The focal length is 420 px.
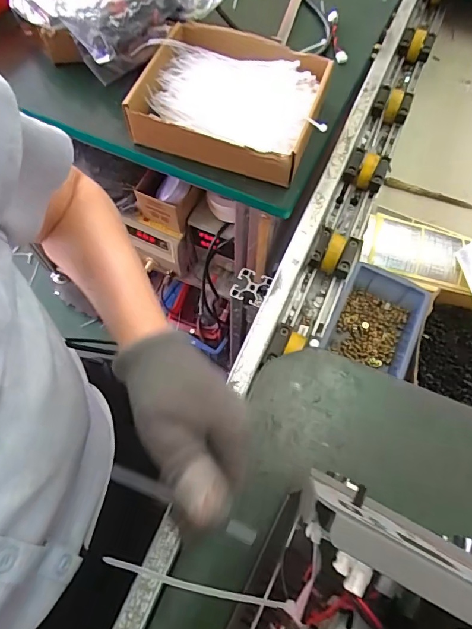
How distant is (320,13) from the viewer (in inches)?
25.46

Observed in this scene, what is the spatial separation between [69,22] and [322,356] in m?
0.508

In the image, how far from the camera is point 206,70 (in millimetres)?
549

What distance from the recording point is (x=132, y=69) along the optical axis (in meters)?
0.591

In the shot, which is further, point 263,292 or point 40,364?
point 263,292

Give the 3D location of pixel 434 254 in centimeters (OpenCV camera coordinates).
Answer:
(26.6, -8.1, 55.6)

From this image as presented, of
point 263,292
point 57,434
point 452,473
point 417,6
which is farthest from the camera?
point 417,6

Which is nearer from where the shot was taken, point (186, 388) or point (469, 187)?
point (186, 388)

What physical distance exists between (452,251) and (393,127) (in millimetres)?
226

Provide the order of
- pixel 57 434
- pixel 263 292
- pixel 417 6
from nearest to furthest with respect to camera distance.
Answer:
1. pixel 57 434
2. pixel 263 292
3. pixel 417 6

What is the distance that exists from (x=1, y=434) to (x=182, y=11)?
1.924ft

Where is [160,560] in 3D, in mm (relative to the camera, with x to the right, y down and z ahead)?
(-61, 199, 348)

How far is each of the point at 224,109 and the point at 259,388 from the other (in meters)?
0.349

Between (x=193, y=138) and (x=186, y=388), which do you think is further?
(x=193, y=138)

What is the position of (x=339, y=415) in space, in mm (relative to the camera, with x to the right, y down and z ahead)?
(98, 94, 395)

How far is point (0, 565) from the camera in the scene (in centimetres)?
22.7

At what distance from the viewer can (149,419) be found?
0.779 feet

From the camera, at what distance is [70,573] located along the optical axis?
1.110 feet

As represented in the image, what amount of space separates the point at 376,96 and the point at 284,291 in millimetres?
378

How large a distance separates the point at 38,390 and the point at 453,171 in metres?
0.825

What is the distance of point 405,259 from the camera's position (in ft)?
1.864

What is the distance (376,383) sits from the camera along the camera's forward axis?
15.93 inches

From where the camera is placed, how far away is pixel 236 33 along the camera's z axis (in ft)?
1.817
